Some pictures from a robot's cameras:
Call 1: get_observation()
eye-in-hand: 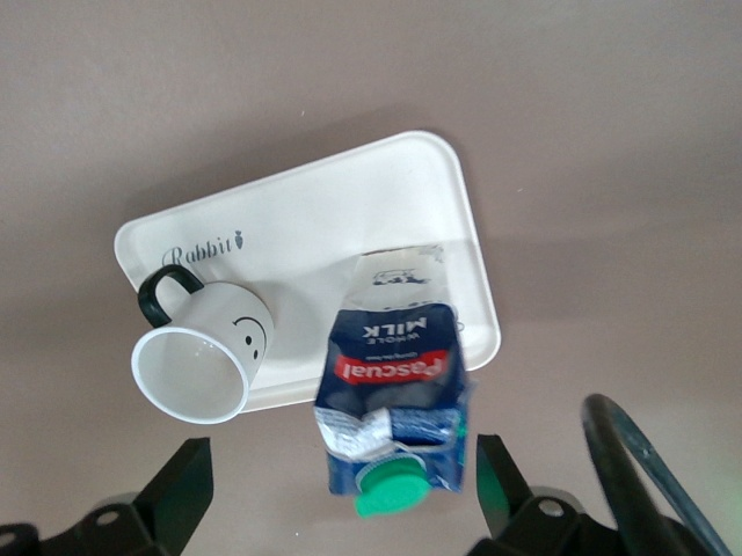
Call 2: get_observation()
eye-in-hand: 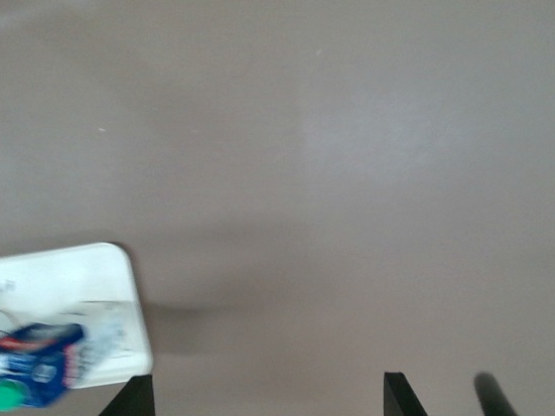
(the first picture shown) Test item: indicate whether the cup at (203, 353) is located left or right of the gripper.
Left for the cup at (203, 353).

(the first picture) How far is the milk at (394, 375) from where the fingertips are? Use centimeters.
roughly 5.6 centimetres

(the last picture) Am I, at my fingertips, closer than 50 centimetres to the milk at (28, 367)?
Yep

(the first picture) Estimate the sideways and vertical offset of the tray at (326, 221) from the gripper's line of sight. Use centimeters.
Approximately 2.6 centimetres to the left and 8.3 centimetres up.

